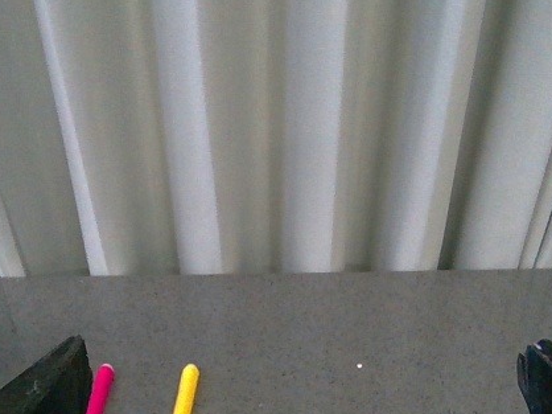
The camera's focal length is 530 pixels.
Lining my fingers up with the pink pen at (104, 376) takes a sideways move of 5.9 inches to the left.
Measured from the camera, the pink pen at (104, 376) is 19.5 inches away.
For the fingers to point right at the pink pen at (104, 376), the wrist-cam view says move down.
